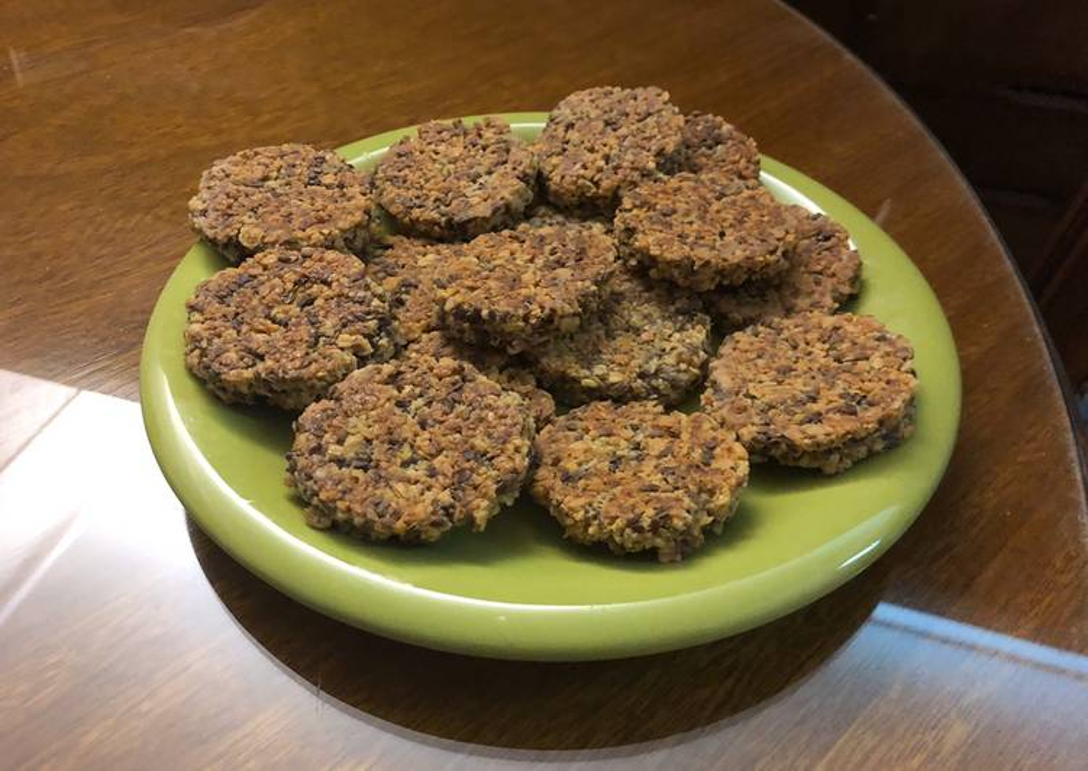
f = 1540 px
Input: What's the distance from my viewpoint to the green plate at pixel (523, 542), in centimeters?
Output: 44.7 cm
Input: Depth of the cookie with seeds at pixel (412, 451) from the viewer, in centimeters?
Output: 43.7 cm
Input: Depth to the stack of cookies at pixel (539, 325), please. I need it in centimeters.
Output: 47.4 cm
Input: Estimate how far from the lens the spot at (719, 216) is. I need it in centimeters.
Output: 50.8 cm
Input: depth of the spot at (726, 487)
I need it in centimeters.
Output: 43.4 cm
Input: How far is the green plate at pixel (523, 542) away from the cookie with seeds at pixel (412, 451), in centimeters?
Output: 4.3 cm
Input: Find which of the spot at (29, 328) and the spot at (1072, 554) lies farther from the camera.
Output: the spot at (29, 328)
